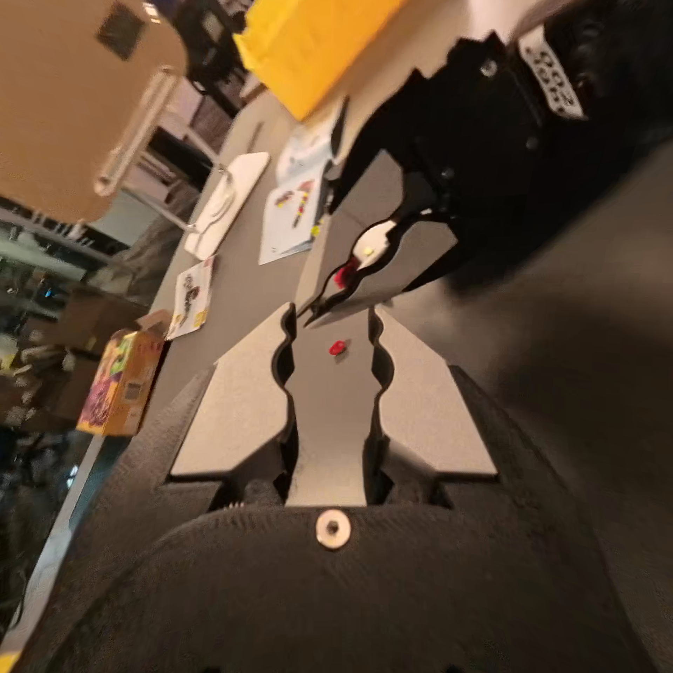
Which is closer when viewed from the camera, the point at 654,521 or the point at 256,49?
the point at 654,521

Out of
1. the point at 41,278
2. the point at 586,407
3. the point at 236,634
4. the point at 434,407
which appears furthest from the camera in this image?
the point at 41,278

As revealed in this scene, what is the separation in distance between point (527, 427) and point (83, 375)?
3.016 m

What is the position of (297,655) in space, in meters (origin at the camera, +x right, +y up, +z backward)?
(-0.005, -0.042, -0.038)

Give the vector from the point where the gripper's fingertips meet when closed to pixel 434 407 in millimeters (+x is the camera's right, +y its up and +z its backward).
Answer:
(27, -35, 73)

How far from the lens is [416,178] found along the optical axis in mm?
156

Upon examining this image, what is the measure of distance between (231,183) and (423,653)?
2.167ft

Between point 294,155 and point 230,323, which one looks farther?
point 294,155

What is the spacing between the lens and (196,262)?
1.779 feet

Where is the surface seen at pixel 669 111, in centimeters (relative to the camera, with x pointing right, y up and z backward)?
(8.3, 5.6, -7.0)

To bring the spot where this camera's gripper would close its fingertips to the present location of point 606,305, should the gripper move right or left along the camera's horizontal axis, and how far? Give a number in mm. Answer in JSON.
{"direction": "right", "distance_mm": 146}

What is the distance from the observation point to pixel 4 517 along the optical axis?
326.8cm

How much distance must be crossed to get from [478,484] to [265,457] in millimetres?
48

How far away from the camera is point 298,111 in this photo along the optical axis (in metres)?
0.461

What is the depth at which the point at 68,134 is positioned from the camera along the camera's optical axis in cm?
38.9

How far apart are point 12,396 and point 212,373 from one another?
418.1 centimetres

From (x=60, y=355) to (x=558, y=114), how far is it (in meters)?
3.052

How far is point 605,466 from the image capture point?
133mm

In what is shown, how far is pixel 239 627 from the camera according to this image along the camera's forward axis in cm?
4.0

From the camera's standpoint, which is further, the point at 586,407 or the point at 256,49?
the point at 256,49

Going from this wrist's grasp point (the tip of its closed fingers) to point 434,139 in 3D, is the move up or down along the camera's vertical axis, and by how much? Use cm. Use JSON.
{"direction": "up", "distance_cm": 7.9}

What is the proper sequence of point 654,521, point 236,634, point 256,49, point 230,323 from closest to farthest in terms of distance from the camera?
1. point 236,634
2. point 654,521
3. point 230,323
4. point 256,49

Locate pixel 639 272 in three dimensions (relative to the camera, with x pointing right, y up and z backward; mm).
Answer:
(161, 34, -150)

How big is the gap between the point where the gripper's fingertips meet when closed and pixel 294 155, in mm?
362

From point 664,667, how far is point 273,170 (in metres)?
0.595

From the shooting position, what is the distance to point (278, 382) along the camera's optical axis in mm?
88

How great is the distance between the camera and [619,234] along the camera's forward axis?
16.1cm
